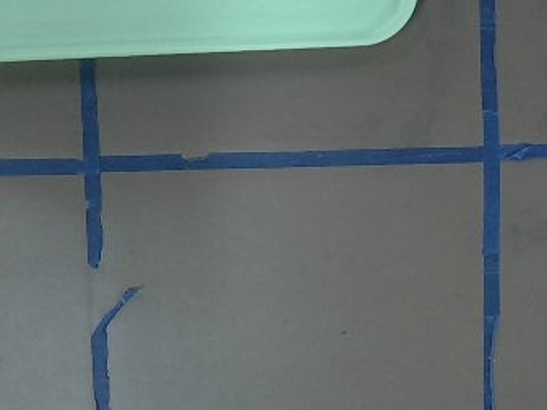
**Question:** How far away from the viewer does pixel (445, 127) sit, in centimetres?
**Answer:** Close to 45.5 cm.

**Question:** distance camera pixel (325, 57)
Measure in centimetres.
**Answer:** Maybe 45.7 cm.

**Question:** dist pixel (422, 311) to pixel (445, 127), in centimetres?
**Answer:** Around 11.7 cm.

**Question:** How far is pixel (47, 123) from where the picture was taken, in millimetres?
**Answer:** Depth: 475 mm.

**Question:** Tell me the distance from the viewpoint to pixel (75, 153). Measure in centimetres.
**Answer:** 47.5 cm.

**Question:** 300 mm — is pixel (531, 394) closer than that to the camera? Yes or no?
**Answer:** no

